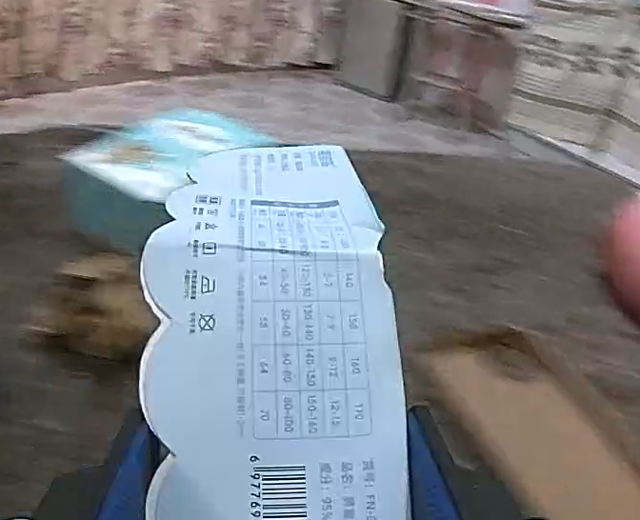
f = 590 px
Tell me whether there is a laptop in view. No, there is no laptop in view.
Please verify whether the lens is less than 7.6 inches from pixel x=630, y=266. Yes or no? no
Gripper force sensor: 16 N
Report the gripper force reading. The gripper force reading is 16 N.
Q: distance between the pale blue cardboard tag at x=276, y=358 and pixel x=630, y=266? 13.0 inches
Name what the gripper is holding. a pale blue card with a scalloped edge
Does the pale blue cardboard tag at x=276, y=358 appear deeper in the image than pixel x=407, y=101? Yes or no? no
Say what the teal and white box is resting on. The teal and white box is on the dark brown surface.
